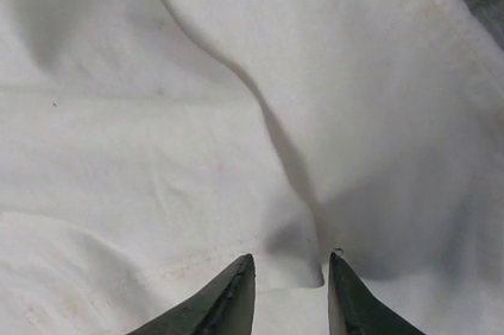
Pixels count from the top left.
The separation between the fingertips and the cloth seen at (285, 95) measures 2.1 inches.
